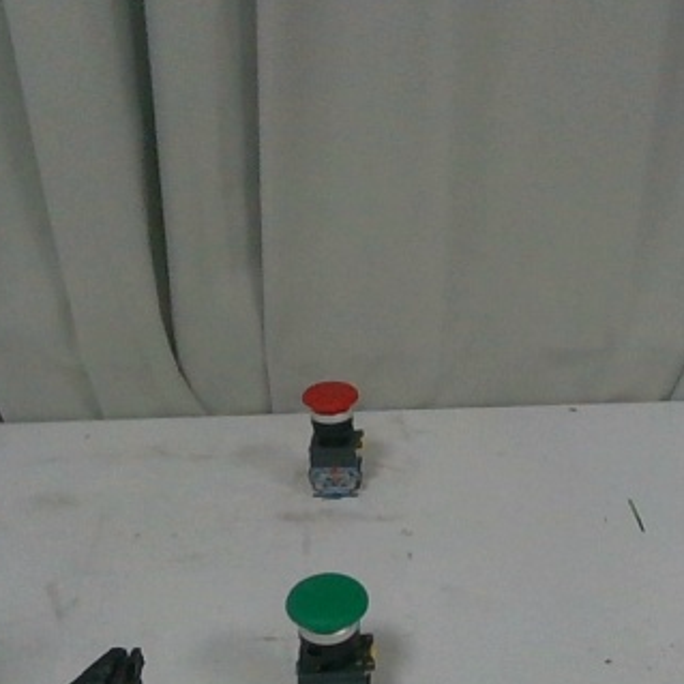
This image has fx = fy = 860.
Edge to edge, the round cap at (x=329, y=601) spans 3.6 centimeters.
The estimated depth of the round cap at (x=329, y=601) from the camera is 39.5 centimeters.
